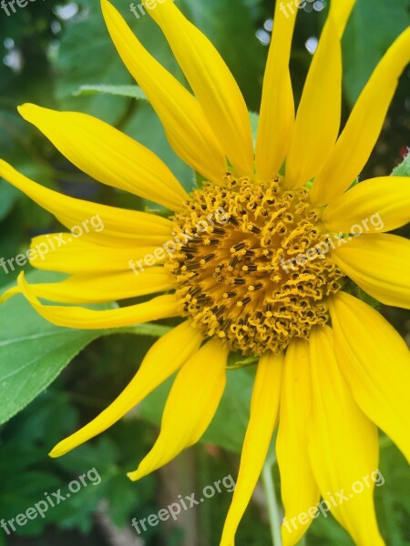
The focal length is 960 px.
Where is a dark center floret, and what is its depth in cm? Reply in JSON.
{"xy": [252, 265], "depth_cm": 30.3}
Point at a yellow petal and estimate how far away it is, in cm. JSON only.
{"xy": [342, 445], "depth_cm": 27.2}
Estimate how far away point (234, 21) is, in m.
0.369
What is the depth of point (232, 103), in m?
0.286
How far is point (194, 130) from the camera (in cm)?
29.5
